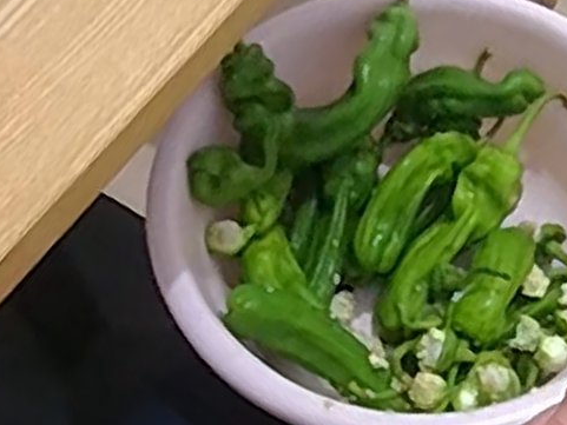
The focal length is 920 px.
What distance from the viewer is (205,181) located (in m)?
0.615

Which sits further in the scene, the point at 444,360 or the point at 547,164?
the point at 547,164

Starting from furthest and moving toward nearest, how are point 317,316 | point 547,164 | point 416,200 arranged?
point 547,164
point 416,200
point 317,316

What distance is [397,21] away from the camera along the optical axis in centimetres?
63.9

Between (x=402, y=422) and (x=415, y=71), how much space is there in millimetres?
285

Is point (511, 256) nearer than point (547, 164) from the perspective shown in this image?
Yes

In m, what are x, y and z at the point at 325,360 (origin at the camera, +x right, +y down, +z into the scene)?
(0.027, 0.093, 0.575)

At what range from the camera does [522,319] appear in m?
0.612

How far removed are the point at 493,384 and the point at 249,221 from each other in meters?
0.197

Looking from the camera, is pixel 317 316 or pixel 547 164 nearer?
pixel 317 316

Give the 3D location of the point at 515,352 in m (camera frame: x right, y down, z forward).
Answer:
(0.156, 0.094, 0.608)

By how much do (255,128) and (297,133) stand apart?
2.9 cm

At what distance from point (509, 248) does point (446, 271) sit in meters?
0.047

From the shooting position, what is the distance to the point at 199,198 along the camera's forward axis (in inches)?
24.33

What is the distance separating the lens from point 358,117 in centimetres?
63.4

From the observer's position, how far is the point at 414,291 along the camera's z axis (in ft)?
2.108

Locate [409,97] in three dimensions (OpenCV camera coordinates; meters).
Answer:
(0.096, -0.087, 0.699)

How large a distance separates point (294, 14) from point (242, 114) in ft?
0.349

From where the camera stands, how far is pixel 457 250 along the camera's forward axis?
2.116 ft

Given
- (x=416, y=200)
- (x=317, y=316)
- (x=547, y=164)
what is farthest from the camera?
(x=547, y=164)

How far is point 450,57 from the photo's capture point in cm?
67.4

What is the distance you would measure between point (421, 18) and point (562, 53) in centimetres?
10.4

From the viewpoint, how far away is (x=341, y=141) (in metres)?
0.642
